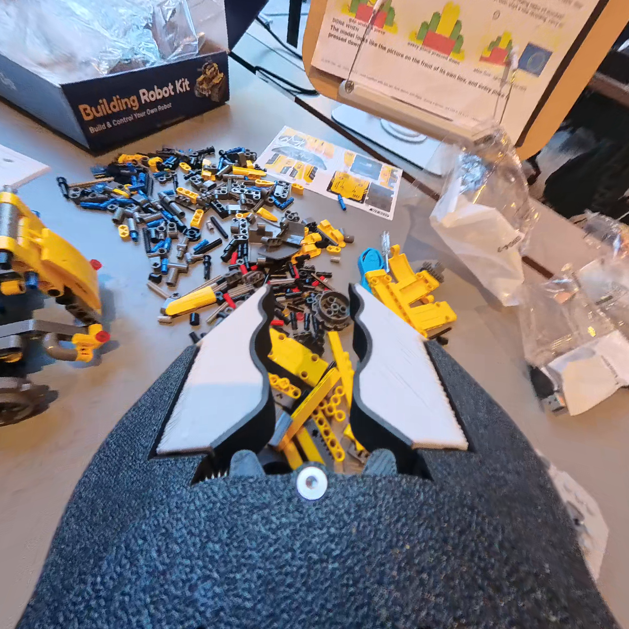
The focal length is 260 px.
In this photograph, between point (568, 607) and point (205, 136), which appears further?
point (205, 136)

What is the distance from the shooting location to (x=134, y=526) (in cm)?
4.9

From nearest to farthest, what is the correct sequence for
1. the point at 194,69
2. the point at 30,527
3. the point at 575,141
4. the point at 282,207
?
the point at 30,527, the point at 282,207, the point at 194,69, the point at 575,141

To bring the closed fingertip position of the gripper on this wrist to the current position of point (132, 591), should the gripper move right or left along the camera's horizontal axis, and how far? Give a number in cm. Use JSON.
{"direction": "left", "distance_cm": 2.7}

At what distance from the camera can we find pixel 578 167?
4.835 ft

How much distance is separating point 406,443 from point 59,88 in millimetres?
383

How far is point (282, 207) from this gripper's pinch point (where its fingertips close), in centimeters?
18.8

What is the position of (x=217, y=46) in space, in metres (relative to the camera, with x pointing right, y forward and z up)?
(-0.132, 0.360, 0.365)

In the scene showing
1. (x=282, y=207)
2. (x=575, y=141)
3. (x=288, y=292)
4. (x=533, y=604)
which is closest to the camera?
(x=533, y=604)

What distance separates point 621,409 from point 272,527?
1.223 feet

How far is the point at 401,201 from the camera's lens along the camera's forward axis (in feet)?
1.187

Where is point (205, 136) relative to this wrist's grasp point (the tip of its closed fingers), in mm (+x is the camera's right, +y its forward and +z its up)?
(-143, 197, 222)

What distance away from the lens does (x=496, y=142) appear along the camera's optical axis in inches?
10.46

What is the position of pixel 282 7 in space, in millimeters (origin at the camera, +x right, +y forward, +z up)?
(-325, 2657, 3095)

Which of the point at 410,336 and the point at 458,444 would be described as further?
the point at 410,336

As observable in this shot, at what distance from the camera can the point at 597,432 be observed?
237mm

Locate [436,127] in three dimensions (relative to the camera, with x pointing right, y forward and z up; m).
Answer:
(0.155, 0.335, 0.238)

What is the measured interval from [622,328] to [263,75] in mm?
643

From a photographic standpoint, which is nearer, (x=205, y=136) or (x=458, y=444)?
(x=458, y=444)

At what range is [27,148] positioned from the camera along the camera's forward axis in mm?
276

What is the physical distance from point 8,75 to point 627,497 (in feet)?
2.202

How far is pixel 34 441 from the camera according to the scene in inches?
6.22

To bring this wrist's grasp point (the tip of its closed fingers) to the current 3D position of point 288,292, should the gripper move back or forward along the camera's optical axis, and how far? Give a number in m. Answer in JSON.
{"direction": "forward", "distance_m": 0.089}

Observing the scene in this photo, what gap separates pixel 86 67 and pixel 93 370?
391 mm

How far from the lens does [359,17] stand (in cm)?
31.5

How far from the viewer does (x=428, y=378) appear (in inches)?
3.17

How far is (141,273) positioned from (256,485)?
0.236 metres
